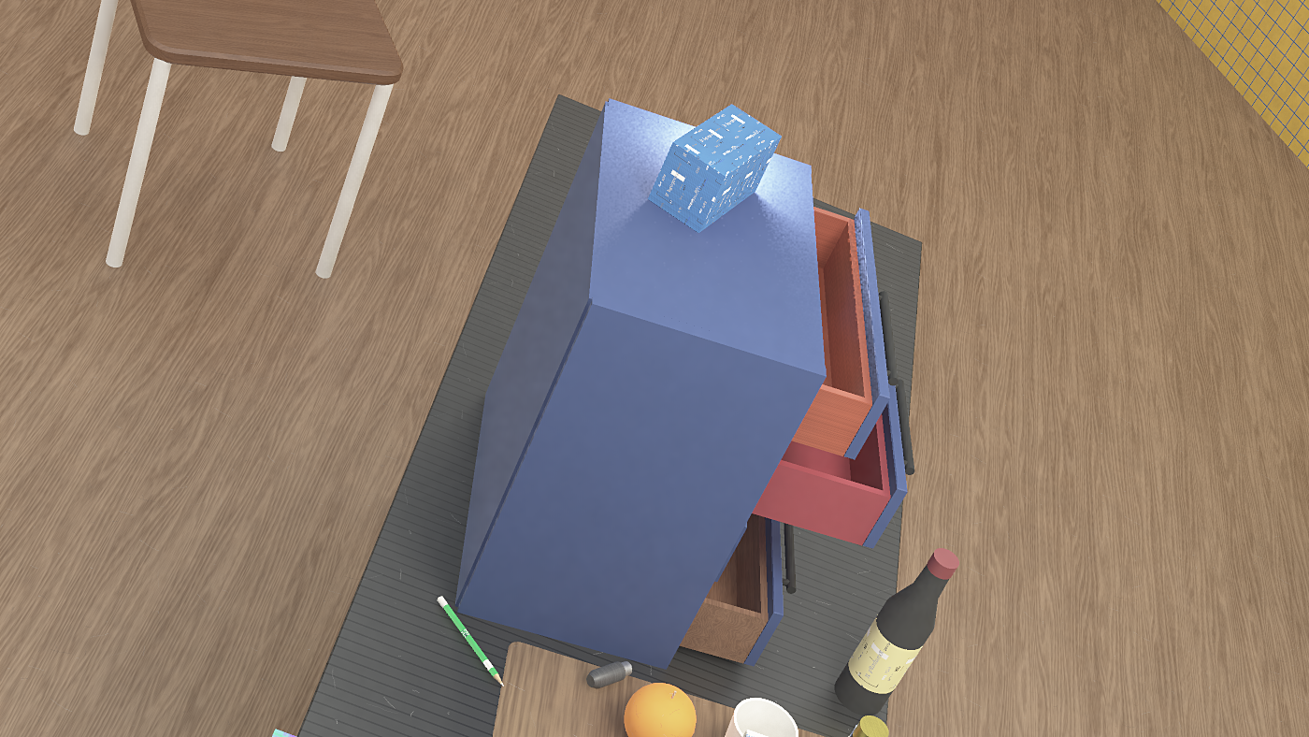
Question: Please report the distance between the lens and the bottle near (895, 639). Give it in metres.
Answer: Around 2.14 m

Question: I'd like the distance from the camera to the box near (713, 167). Give it in metres.
Answer: Around 1.97 m

Question: Say how far the bottle near (895, 639) is from point (889, 273). Give it in metres.
Answer: Around 0.93 m

Question: Which one is more distant from the lens: point (407, 727) or point (891, 84)?
Answer: Point (891, 84)

Question: is the pencil near (469, 639) behind point (460, 253) depth-wise
Answer: No

Question: Is point (762, 582) nearer the camera than point (889, 273), or is it the reverse?
Answer: Point (762, 582)

